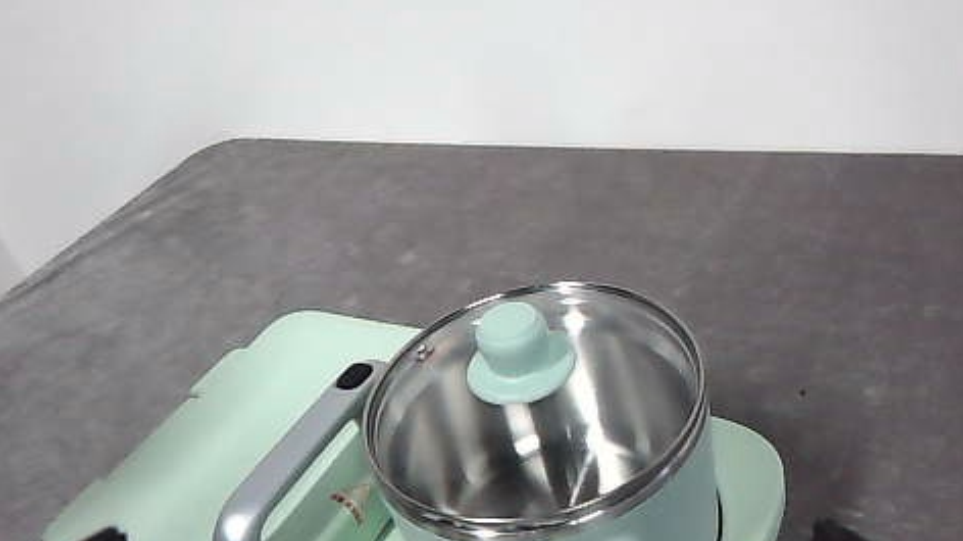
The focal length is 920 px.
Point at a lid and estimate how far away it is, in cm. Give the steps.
Location: (535, 413)
Opposite edges: (374, 465), (698, 357)
Size in pixels = sqrt((698 - 374)^2 + (465 - 357)^2) = 342 px
Actual size ≈ 15.0 cm
Distance = focal length * actual size / size in pixels = 920 * 15.0 / 342 = 40.4 cm
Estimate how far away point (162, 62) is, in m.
1.11
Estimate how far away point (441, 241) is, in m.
0.82
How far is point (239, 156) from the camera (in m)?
1.09
